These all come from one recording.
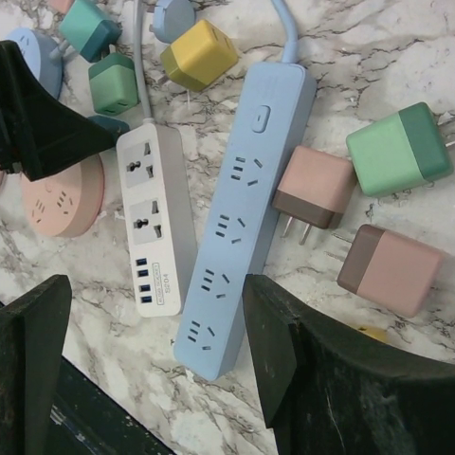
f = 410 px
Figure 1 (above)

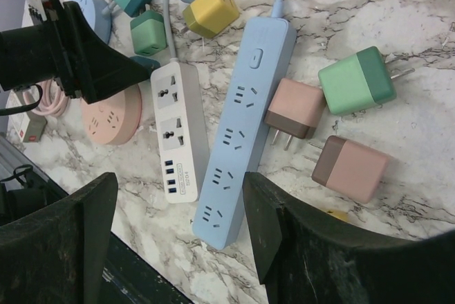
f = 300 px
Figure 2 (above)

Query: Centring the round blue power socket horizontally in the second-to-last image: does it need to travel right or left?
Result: right
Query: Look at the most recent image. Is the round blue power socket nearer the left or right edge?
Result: left
